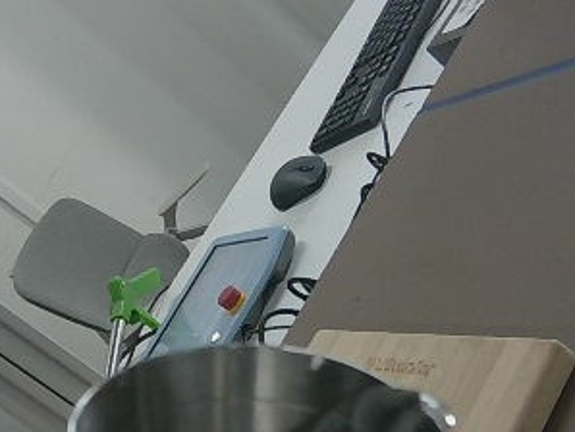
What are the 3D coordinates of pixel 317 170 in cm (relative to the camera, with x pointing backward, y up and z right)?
(-120.4, 6.0, 3.8)

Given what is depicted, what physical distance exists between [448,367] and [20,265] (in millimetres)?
1592

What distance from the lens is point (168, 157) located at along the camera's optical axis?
2745mm

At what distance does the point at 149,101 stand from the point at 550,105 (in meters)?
2.160

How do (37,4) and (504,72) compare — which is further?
(37,4)

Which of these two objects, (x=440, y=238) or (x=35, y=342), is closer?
(x=35, y=342)

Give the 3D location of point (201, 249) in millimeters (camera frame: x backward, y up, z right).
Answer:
(-1400, -53, -134)

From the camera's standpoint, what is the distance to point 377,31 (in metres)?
1.378

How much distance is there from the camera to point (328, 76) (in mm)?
1494

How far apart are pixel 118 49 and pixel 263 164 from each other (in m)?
1.394

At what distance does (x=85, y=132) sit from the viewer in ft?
8.614

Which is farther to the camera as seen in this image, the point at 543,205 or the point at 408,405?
the point at 543,205

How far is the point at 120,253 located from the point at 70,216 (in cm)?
15.3

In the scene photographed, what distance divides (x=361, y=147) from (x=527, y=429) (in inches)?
29.56

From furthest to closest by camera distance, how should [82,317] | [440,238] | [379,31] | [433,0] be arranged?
[82,317] > [379,31] > [433,0] > [440,238]

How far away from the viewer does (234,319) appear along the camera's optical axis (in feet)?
3.450

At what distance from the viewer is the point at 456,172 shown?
28.08 inches

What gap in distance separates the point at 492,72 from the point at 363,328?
10.25 inches

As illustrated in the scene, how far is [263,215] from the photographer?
4.248 ft

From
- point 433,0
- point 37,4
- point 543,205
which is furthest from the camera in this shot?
point 37,4

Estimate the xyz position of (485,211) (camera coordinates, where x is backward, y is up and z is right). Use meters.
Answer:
(-0.646, 0.003, 0.136)

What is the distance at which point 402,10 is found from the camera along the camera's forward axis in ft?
4.439

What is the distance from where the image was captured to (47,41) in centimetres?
259.6
